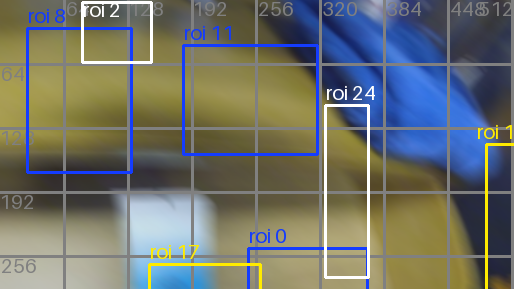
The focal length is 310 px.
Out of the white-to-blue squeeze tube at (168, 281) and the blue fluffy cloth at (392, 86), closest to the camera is the white-to-blue squeeze tube.
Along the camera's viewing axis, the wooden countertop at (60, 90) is 12.5 cm out.
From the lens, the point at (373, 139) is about 18.2 cm away.
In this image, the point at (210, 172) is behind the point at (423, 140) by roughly 8.3 cm.
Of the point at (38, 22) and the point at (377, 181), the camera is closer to the point at (38, 22).
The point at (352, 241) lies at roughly 28.3 cm from the camera.
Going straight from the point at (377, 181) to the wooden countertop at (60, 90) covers 29.3 cm.
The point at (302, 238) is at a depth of 25.9 cm.
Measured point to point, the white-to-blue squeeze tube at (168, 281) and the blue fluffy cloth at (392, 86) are 17.0 cm apart.
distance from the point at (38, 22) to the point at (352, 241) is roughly 34.0 cm
